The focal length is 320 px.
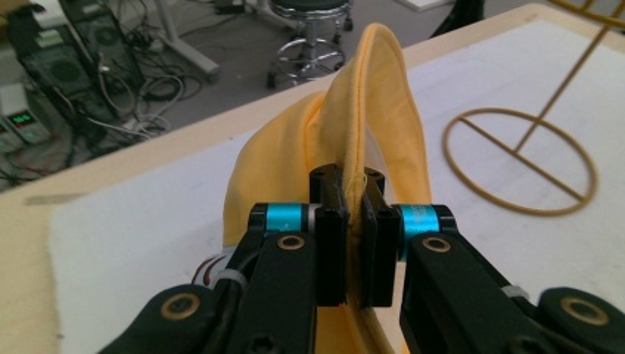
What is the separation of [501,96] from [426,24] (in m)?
1.713

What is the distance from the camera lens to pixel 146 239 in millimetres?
293

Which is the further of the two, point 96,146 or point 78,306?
point 96,146

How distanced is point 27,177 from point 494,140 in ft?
5.029

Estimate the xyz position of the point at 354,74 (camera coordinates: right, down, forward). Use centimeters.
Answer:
(1.7, -4.1, 12.8)

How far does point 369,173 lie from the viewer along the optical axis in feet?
0.362

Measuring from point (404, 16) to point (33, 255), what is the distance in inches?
83.49

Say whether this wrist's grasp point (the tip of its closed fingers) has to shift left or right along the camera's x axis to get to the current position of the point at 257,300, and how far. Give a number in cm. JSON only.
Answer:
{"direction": "left", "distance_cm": 1.9}

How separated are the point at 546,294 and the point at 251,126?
391mm

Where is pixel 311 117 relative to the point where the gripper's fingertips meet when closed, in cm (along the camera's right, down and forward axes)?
(-1.0, -3.7, 4.7)

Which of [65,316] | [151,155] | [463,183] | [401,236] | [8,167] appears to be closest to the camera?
[401,236]

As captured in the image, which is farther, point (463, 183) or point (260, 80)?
point (260, 80)

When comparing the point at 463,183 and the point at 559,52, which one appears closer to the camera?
the point at 463,183

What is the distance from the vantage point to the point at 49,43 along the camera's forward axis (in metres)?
1.074

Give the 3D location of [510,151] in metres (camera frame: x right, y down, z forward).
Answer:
(0.224, -0.029, 0.360)

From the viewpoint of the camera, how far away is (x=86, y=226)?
301 millimetres

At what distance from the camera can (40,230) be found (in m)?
0.321

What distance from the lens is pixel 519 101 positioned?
1.379 ft

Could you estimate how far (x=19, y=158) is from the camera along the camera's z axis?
49.57 inches

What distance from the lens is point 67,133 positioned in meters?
1.339

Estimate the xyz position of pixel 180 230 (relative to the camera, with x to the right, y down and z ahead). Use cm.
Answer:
(-12.4, 5.0, 29.8)

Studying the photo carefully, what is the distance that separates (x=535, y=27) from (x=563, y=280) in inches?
18.70

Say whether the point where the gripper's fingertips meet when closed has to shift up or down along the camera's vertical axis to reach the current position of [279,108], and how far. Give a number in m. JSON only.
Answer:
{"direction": "up", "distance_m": 0.102}

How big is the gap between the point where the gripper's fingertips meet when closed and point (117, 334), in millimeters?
234

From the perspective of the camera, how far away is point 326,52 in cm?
152.3

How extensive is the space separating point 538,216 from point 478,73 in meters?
0.243

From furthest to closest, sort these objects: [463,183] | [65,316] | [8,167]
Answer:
[8,167] > [463,183] > [65,316]
